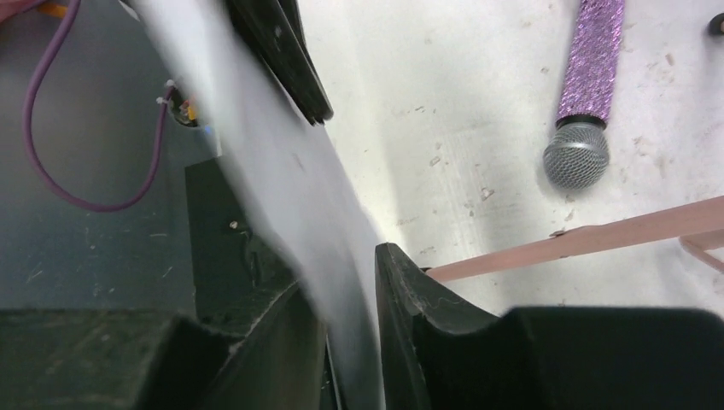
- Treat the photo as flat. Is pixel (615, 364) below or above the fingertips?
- below
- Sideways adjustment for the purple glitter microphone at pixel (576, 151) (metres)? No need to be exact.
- 0.18 metres to the right
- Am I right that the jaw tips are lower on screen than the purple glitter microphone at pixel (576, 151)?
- yes
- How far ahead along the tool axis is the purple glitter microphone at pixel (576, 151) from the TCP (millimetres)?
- 145 millimetres
